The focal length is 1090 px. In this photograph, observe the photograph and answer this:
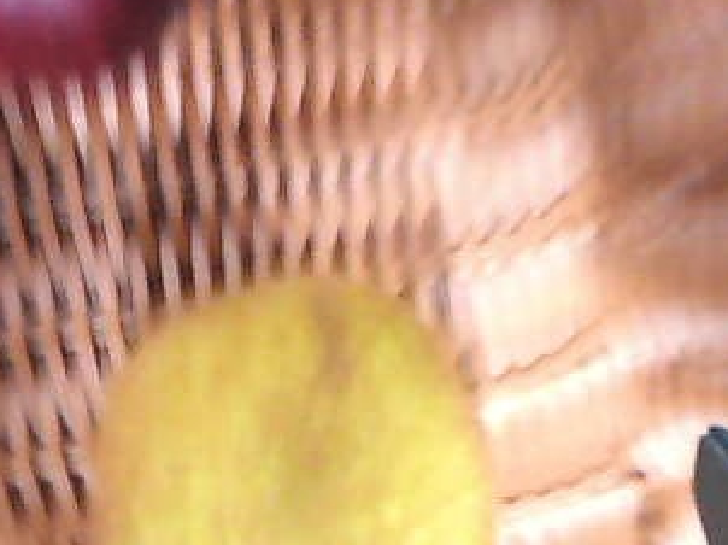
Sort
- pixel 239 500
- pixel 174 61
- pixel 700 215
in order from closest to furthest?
pixel 239 500 → pixel 700 215 → pixel 174 61

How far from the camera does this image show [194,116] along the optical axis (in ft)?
0.619

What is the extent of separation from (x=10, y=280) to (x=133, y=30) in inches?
2.31

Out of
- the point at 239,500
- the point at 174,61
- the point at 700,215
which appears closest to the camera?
the point at 239,500

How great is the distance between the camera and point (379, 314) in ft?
0.491

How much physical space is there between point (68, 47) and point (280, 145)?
0.051 meters

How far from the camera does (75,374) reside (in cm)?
19.2

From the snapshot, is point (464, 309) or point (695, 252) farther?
point (464, 309)

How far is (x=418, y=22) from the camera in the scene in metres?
0.189

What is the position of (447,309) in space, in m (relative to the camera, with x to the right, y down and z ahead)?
(0.015, 0.006, 0.193)

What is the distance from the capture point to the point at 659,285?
0.588ft

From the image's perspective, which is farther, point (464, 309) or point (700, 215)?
point (464, 309)

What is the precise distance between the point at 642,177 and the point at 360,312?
0.057m

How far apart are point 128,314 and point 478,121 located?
0.230ft

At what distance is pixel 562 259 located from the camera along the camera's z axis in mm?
192

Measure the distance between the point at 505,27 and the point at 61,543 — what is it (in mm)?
119

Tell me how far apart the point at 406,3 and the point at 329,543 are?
0.093m

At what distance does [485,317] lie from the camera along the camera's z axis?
0.634 feet

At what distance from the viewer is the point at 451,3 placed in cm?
18.8

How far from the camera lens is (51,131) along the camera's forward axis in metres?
0.187

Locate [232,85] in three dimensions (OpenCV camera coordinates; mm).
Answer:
(-23, -33, 188)

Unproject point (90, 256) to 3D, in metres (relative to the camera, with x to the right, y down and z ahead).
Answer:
(-0.048, -0.003, 0.190)

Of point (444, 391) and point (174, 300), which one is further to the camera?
point (174, 300)
